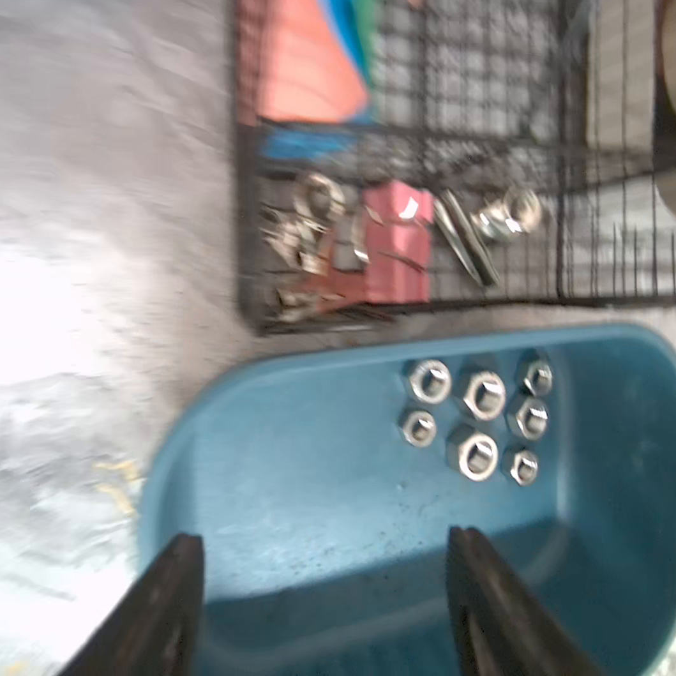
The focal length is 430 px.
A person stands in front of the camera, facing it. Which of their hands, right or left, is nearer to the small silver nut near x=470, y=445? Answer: left
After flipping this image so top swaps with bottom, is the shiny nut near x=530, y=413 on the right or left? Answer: right
